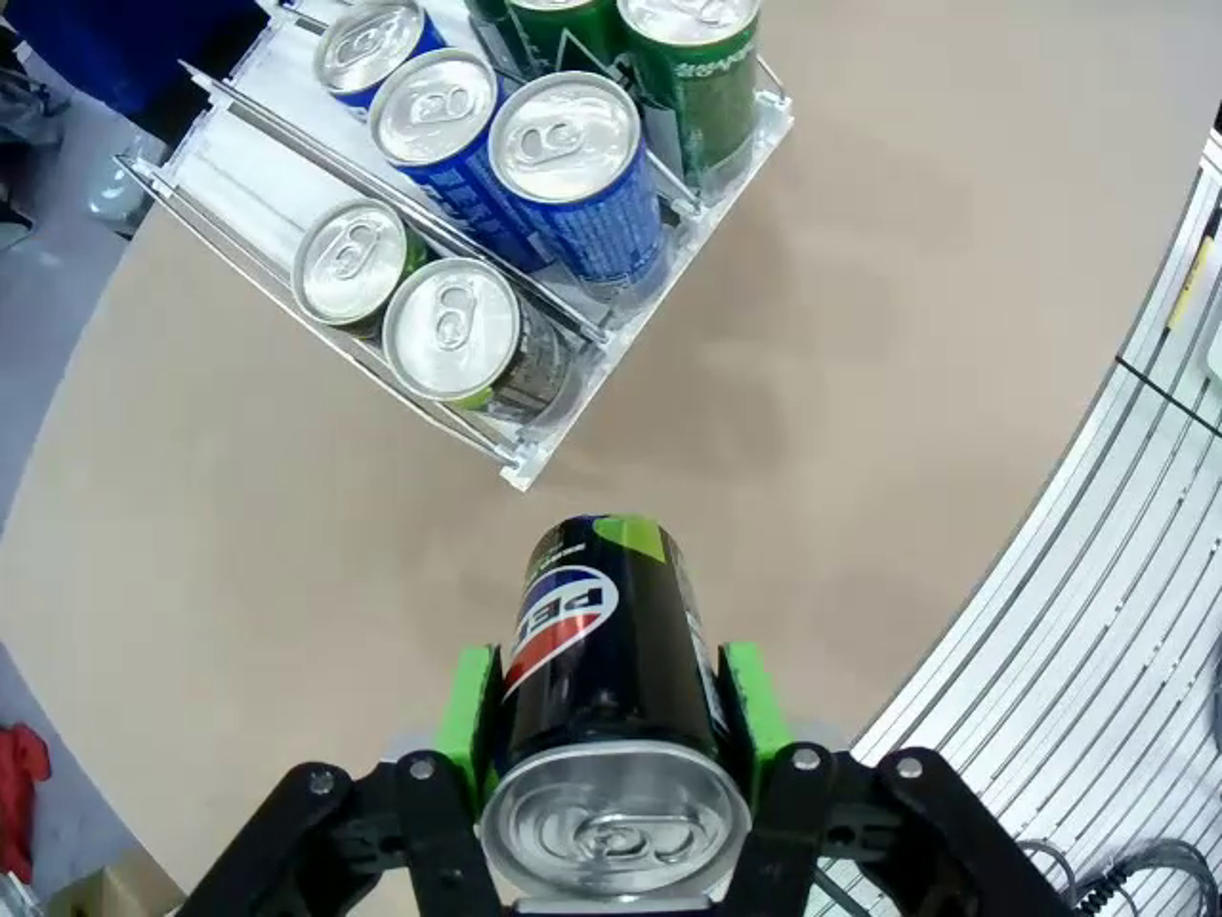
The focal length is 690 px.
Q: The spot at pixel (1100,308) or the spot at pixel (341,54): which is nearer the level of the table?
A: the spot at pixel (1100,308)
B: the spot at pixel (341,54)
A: A: the spot at pixel (1100,308)
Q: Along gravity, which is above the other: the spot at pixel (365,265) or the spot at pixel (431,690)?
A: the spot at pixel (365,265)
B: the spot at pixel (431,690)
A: A: the spot at pixel (365,265)
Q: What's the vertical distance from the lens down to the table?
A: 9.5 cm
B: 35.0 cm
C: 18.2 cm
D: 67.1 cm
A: B: 35.0 cm
